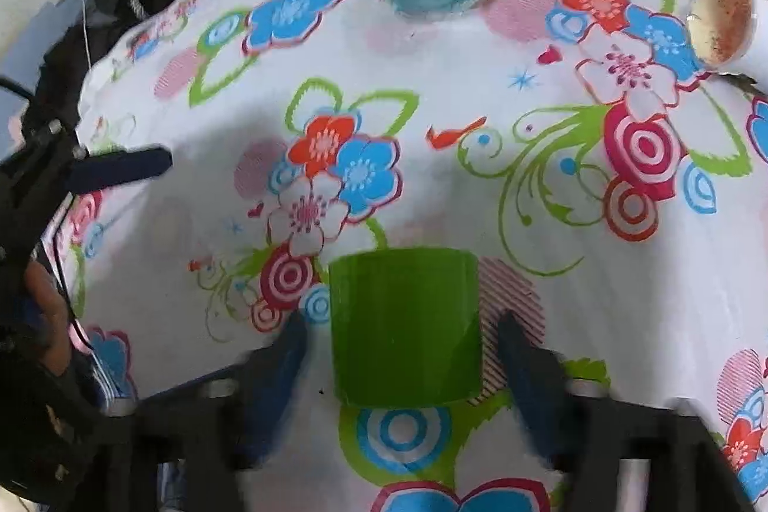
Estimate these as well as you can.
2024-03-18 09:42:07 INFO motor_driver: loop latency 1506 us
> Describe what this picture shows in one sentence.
A dark gripper reaches towards a green cup on a table covered with a colourful flowered cloth.
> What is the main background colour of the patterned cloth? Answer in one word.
White
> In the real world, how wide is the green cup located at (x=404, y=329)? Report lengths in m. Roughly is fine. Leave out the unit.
0.04
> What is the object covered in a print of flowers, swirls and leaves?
It is a tablecloth.
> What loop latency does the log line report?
1506 us
